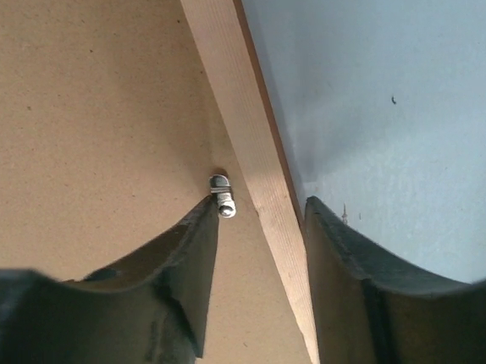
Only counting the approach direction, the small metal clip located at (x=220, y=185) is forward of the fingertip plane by 7 mm.
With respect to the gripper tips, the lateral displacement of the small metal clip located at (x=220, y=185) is 17 mm to the left.
